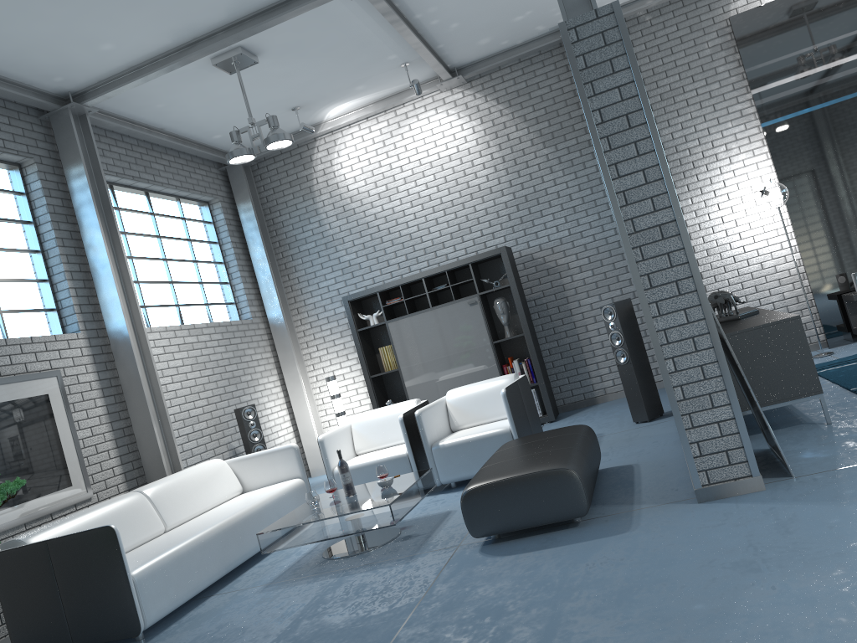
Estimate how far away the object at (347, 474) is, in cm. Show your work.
Edges: (337, 450), (351, 496)
Physical size ~ 32.2 cm
Size in pixels = sqrt((351 - 337)**2 + (496 - 450)**2) = 48 px
Focal length ~ 740 px
Distance = focal length * physical size / size in pixels = 740 * 32.2 / 48 = 496.4 cm
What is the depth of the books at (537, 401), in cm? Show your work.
Edges: (532, 388), (541, 417)
Physical size ~ 32.0 cm
Size in pixels = sqrt((541 - 532)**2 + (417 - 388)**2) = 30 px
Distance = focal length * physical size / size in pixels = 740 * 32.0 / 30 = 789.3 cm
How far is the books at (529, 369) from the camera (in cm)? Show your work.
Edges: (526, 357), (534, 384)
Physical size ~ 29.3 cm
Size in pixels = sqrt((534 - 526)**2 + (384 - 357)**2) = 28 px
Distance = focal length * physical size / size in pixels = 740 * 29.3 / 28 = 774.4 cm
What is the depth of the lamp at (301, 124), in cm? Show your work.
Edges: (294, 106), (313, 133)
Physical size ~ 35.7 cm
Size in pixels = sqrt((313 - 294)**2 + (133 - 106)**2) = 33 px
Distance = focal length * physical size / size in pixels = 740 * 35.7 / 33 = 800.5 cm
